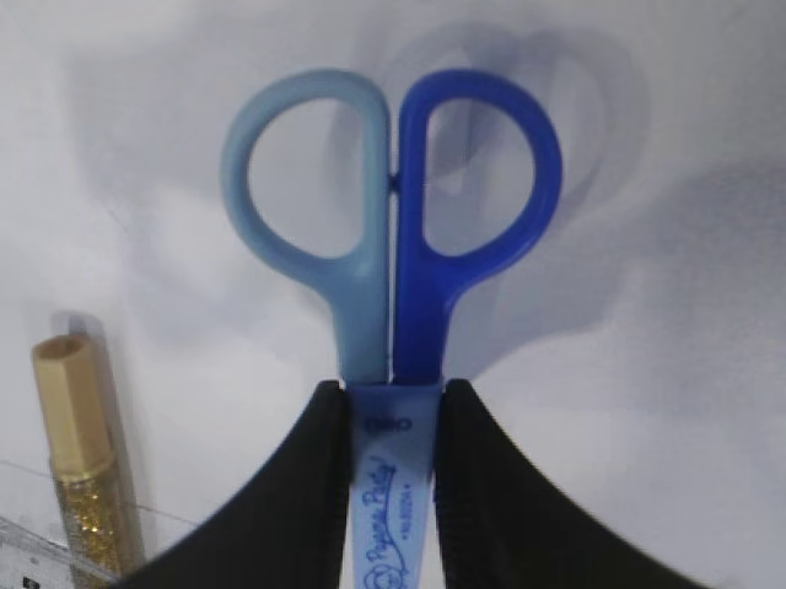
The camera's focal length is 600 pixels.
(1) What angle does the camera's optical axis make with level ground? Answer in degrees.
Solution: 62
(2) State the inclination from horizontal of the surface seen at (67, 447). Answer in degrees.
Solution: 8
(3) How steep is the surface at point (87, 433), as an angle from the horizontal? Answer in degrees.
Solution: 50
